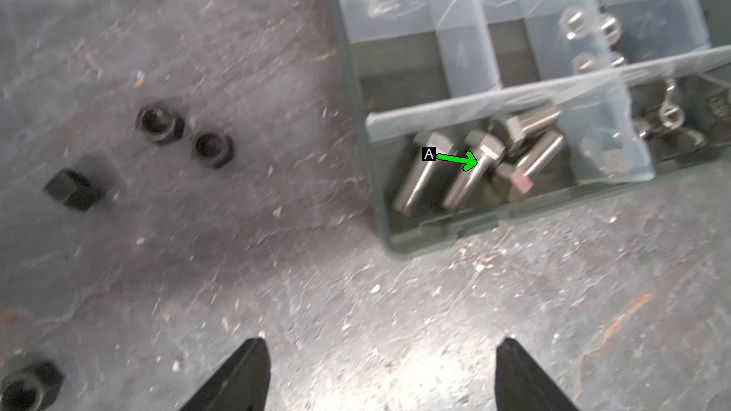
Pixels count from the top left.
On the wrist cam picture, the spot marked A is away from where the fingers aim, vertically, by 0.5 cm up.
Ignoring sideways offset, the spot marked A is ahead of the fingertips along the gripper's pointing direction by 12.2 cm.
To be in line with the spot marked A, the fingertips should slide 6.3 cm to the right.
